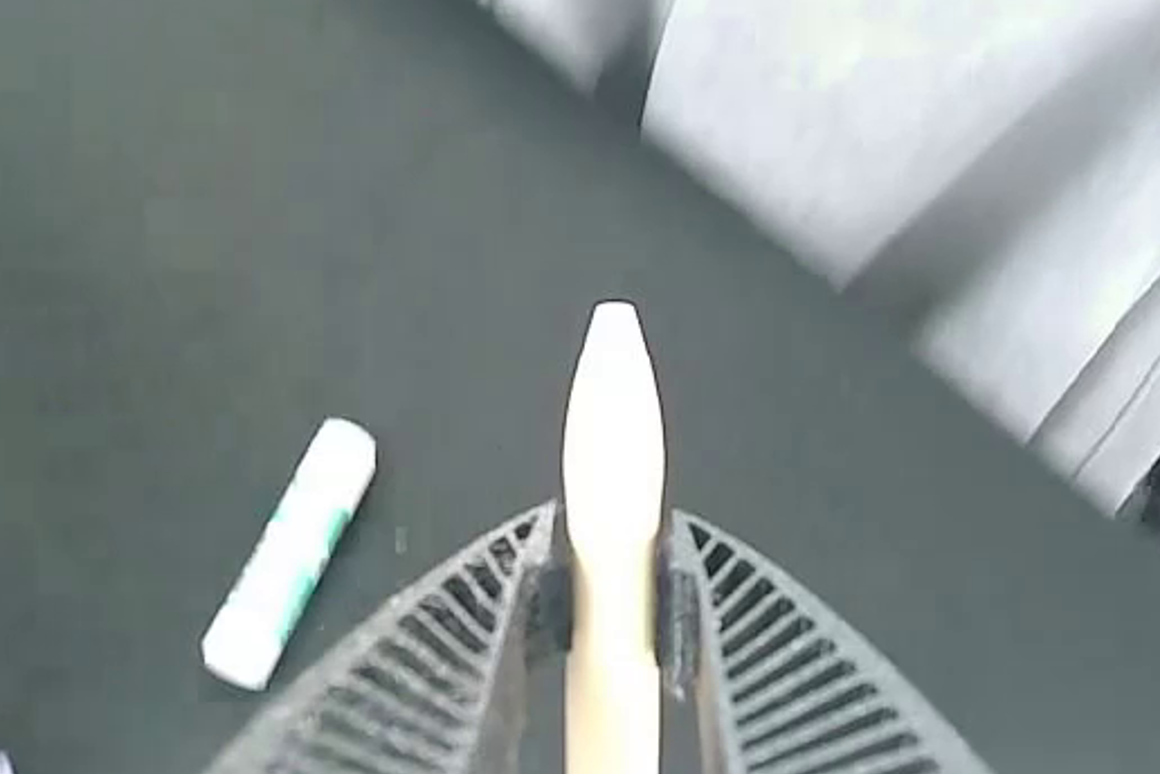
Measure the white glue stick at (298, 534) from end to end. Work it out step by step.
True size ≈ 9.5 cm
Edges: (225, 678), (355, 426)
Size in pixels = sqrt((355 - 225)^2 + (678 - 426)^2) = 284 px
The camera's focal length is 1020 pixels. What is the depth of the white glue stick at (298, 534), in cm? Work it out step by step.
Distance from the camera = focal length * true size / size in pixels = 1020 * 9.5 / 284 = 34.1 cm
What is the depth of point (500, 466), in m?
0.385
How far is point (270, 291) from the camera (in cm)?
39.7
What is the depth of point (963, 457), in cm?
43.8
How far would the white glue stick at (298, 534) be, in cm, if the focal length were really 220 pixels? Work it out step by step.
Distance from the camera = focal length * true size / size in pixels = 220 * 9.5 / 284 = 7.4 cm
